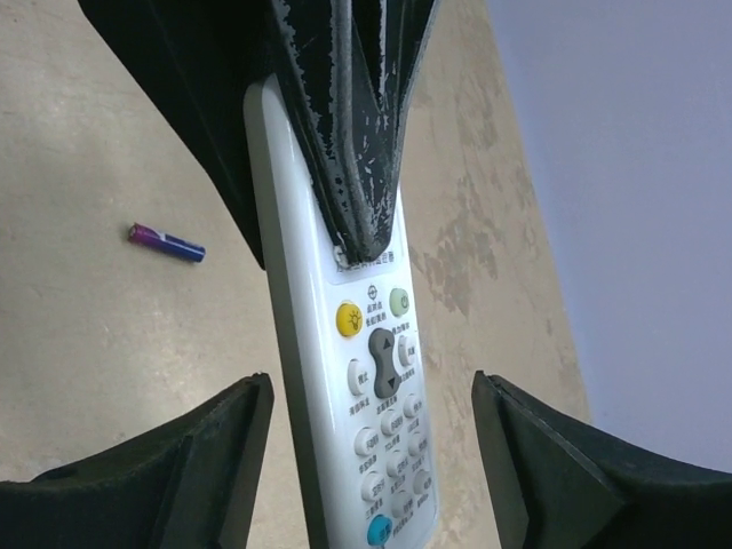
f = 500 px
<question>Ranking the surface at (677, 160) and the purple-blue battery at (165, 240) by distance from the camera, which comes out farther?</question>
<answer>The surface at (677, 160)</answer>
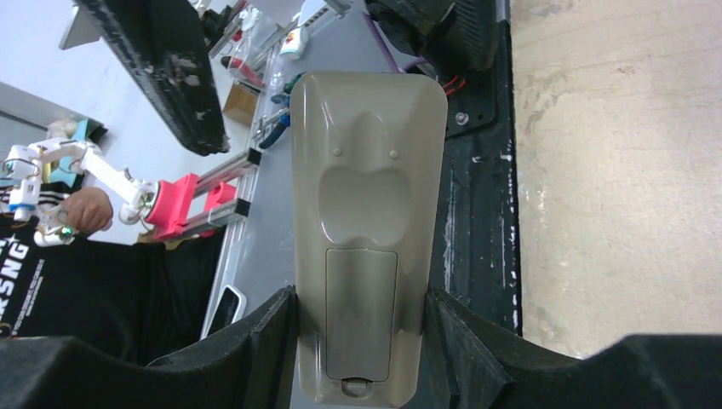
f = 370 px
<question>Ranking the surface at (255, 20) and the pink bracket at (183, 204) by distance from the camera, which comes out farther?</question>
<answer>The surface at (255, 20)</answer>
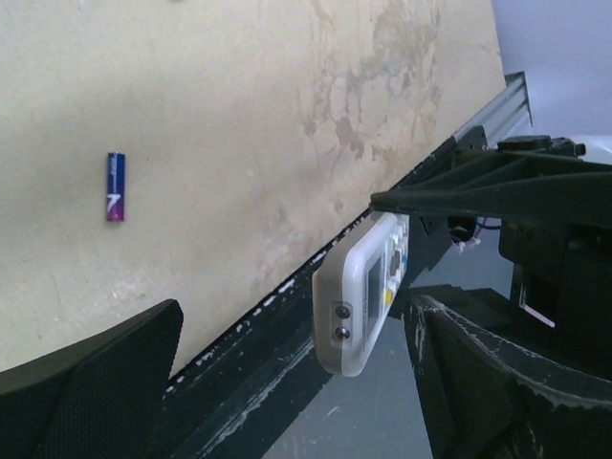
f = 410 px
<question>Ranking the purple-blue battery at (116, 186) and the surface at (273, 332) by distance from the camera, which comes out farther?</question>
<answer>The surface at (273, 332)</answer>
